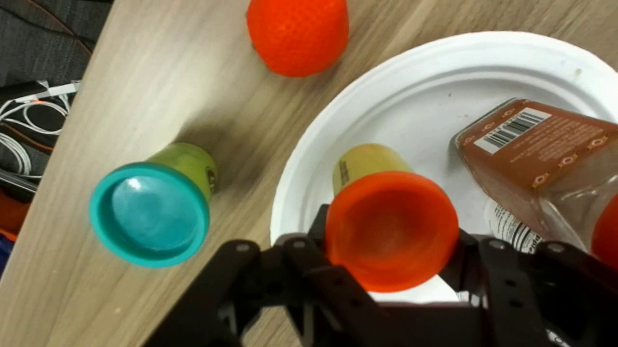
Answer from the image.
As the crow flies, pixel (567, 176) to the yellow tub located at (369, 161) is 7.4 cm.
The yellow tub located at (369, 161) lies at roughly 15.7 cm from the camera.
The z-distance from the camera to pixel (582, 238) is 12.5 cm.
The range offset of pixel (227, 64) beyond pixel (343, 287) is 9.2 cm.
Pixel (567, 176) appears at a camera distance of 13.2 cm.
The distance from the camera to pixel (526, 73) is 17.2 cm.
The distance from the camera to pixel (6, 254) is 107.0 cm.
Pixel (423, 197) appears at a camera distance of 13.9 cm.
